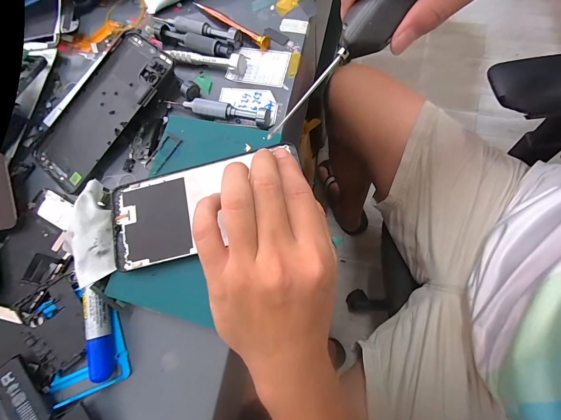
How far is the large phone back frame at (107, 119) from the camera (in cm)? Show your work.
Edges: (155, 46), (49, 176)
Real span across the view ≈ 16.7 cm
Apparent span = sqrt((155 - 49)^2 + (176 - 46)^2) = 168 px
Focal length ≈ 280 px
Distance from the camera = focal length * real span / apparent span = 280 * 16.7 / 168 = 27.8 cm
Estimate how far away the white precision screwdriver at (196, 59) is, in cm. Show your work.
Edges: (164, 51), (246, 69)
Real span across the view ≈ 8.2 cm
Apparent span = sqrt((246 - 164)^2 + (69 - 51)^2) = 84 px
Distance from the camera = focal length * real span / apparent span = 280 * 8.2 / 84 = 27.3 cm
